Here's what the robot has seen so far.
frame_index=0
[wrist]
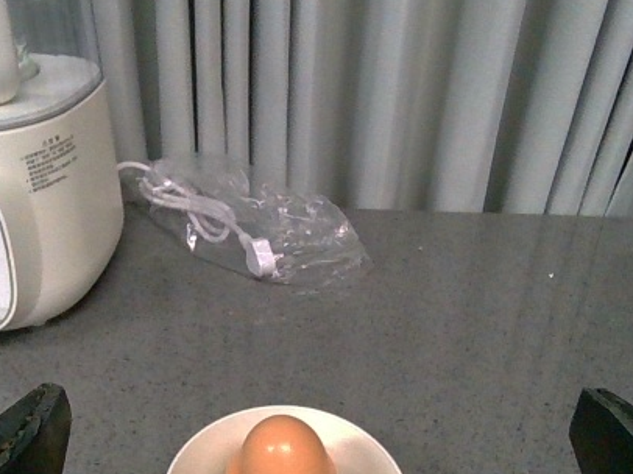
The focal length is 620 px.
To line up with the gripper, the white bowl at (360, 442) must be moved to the left in this image.
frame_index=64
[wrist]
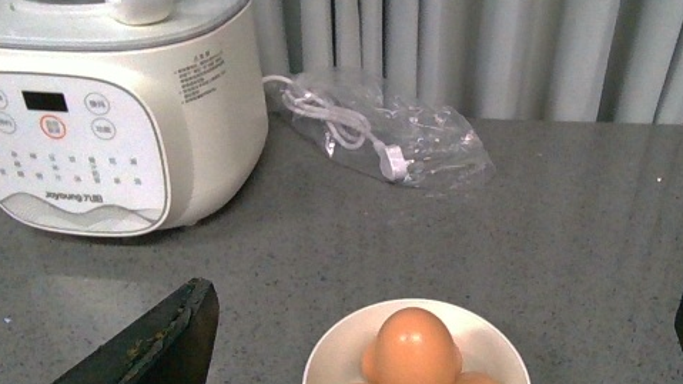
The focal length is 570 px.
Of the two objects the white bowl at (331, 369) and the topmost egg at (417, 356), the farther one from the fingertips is the white bowl.
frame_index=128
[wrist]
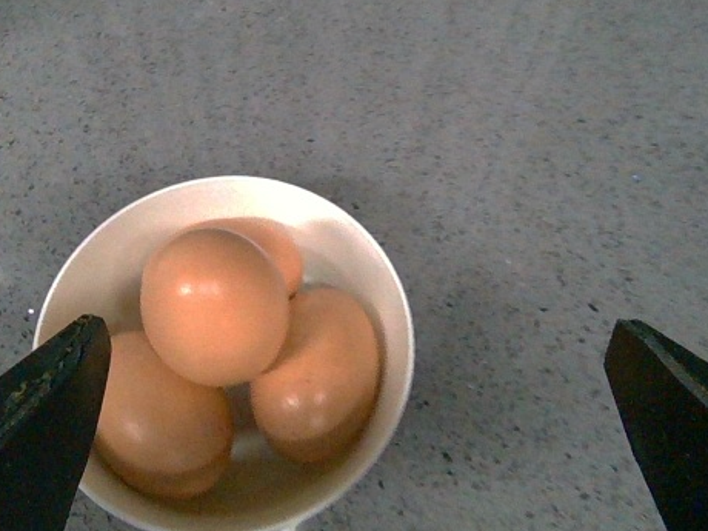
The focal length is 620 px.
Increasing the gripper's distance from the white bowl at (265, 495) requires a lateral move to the right.
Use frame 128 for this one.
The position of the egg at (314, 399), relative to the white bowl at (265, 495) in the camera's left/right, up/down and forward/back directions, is 1.5 cm right, 3.0 cm up and 0.3 cm back.
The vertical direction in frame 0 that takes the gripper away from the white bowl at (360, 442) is up.
